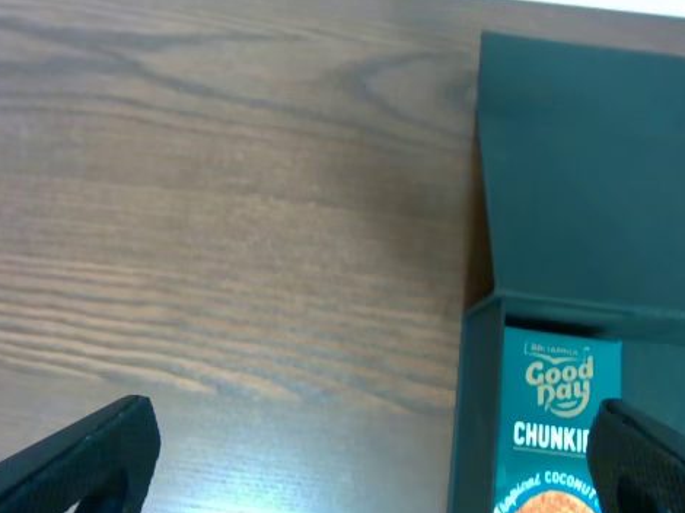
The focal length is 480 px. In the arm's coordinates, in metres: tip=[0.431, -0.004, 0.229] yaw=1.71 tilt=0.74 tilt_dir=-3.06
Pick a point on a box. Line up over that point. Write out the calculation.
Box: at (561, 370)
Where the gripper would land: (351, 401)
Offset right in the image: about 0.127 m
Offset up in the image: about 0.020 m
Image right, in the arm's axes = (cos(yaw), sin(yaw)) = (cos(1.71), sin(1.71)) = (-0.139, 0.990)
Image up, in the arm's axes = (-sin(yaw), cos(yaw)) = (-0.990, -0.139)
Move = offset right * image right + offset up * image up = 0.127 * (-0.139, 0.990) + 0.020 * (-0.990, -0.139) = (-0.037, 0.123) m
Goal = tip + move = (0.431, -0.004) + (-0.037, 0.123) = (0.394, 0.119) m
Length of the move = sqrt((-0.037)^2 + 0.123^2) = 0.128 m
Lined up to begin with (within 0.02 m)? 0.128 >= 0.02, so no
